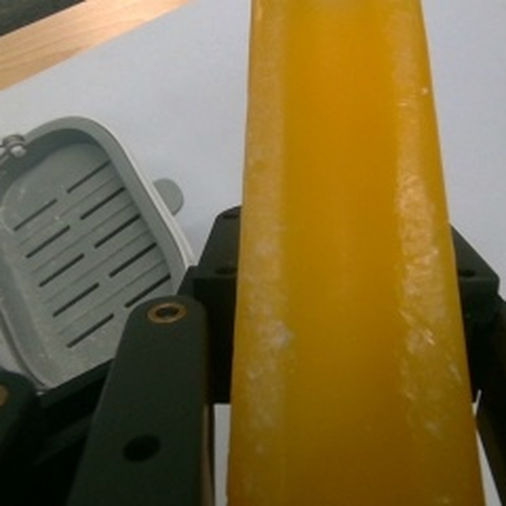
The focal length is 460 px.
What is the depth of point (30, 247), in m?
0.212
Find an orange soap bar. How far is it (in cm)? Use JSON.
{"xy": [355, 418], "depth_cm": 6.6}
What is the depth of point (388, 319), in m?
0.071
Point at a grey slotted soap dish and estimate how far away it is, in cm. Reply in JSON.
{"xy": [68, 247], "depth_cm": 20.8}
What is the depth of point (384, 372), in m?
0.068
